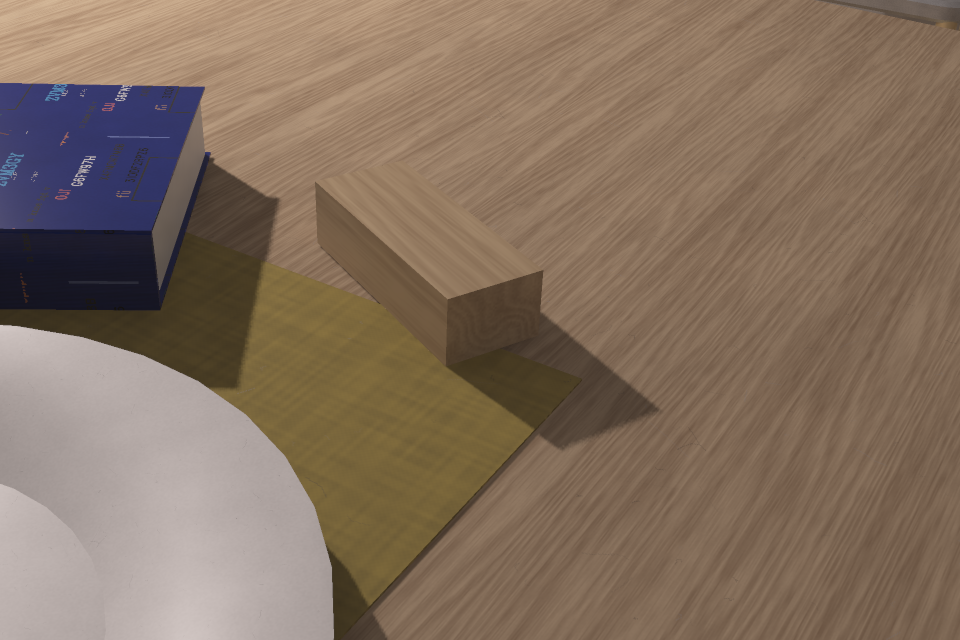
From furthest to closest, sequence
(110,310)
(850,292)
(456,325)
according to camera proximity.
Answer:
1. (850,292)
2. (110,310)
3. (456,325)

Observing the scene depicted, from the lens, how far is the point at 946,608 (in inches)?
11.88

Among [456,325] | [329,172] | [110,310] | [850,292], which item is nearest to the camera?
[456,325]

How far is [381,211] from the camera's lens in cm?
41.0

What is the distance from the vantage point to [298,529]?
0.29m

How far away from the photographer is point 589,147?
518 mm

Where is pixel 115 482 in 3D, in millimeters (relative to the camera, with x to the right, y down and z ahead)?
(-94, 42, 314)

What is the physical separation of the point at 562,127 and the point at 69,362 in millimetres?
259

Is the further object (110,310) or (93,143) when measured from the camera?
(93,143)

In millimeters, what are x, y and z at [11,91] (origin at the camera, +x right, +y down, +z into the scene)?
(-180, -88, 470)

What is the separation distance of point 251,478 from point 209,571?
3.1 cm

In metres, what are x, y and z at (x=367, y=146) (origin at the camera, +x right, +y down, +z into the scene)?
(-0.047, -0.072, 0.510)

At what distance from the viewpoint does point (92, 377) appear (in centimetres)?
34.4

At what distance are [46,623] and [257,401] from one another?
98mm

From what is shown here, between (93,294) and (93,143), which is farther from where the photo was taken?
(93,143)

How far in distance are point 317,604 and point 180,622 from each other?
0.03 meters

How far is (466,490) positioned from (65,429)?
10.9 centimetres

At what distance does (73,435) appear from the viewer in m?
0.33

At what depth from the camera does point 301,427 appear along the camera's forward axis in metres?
0.35

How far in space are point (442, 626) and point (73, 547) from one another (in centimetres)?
9.3

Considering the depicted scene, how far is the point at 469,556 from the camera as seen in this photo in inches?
12.23

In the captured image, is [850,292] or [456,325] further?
[850,292]

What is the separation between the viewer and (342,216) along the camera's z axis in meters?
0.41
